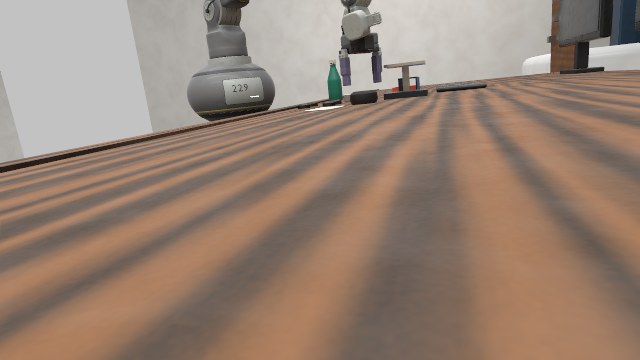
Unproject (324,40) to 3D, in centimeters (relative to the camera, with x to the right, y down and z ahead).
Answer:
(7.7, -239.0, 668.5)

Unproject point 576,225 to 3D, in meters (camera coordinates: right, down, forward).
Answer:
(0.083, 0.015, 0.126)

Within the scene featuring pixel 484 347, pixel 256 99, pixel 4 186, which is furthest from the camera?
pixel 256 99

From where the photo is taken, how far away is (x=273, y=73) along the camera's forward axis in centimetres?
708.1

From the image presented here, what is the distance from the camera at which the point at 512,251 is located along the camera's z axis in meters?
0.113

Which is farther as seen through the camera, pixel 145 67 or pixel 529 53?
pixel 145 67

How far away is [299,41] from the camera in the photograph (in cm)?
680.8

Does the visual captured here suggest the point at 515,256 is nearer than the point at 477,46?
Yes

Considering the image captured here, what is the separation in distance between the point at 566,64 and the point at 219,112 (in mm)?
2178

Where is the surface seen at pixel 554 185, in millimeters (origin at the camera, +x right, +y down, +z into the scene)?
(102, 2, 170)

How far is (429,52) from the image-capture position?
20.579 ft

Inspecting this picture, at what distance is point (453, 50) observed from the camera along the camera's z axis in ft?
20.238

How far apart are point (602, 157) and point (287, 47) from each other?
7114 mm

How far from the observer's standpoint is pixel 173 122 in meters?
7.918

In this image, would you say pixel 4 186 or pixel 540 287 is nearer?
pixel 540 287

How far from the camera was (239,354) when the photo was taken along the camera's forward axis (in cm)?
8.0

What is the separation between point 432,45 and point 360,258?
673.2cm

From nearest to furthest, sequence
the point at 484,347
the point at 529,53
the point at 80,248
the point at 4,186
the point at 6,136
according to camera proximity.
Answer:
the point at 484,347
the point at 80,248
the point at 4,186
the point at 529,53
the point at 6,136

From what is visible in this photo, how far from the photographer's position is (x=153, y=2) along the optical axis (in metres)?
7.394

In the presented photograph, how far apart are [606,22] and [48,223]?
203.1cm

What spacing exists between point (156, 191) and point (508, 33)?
6.761 metres

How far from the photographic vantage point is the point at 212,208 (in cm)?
19.1

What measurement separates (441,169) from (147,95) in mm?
8670
